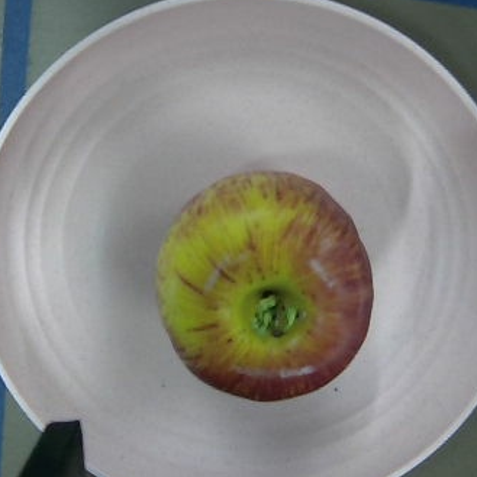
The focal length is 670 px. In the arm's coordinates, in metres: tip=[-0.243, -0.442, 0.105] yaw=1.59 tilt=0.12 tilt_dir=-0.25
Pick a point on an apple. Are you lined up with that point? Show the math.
Apple: at (266, 286)
Where the gripper would land: (277, 362)
Gap right in the picture ≈ -0.004 m
Gap up in the picture ≈ 0.022 m
Picture right, in the arm's axes = (cos(yaw), sin(yaw)) = (cos(1.59), sin(1.59)) = (-0.019, 1.000)
Picture up, in the arm's axes = (-sin(yaw), cos(yaw)) = (-1.000, -0.019)
Move = gap right × picture right + gap up × picture up = -0.004 × (-0.019, 1.000) + 0.022 × (-1.000, -0.019) = (-0.022, -0.004) m
New position = tip + move = (-0.243, -0.442) + (-0.022, -0.004) = (-0.265, -0.446) m
Length of the move = √((-0.022)² + (-0.004)²) = 0.022 m
Lined up (within 0.02 m)? 0.022 ≥ 0.02, so no
